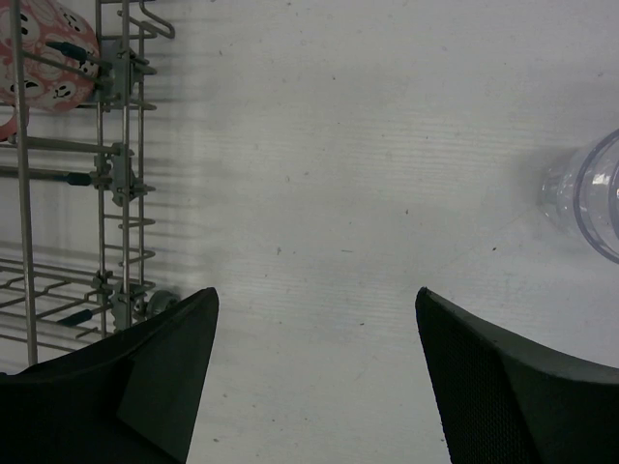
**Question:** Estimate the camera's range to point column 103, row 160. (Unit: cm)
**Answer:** 34.3 cm

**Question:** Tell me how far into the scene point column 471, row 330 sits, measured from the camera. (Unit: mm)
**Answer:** 98 mm

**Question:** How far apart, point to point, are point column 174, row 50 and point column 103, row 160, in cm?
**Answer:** 12.0 cm

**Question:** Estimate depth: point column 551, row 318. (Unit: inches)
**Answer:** 11.8 in

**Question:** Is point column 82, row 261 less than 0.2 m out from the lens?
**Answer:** No

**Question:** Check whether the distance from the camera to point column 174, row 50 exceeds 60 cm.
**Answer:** No

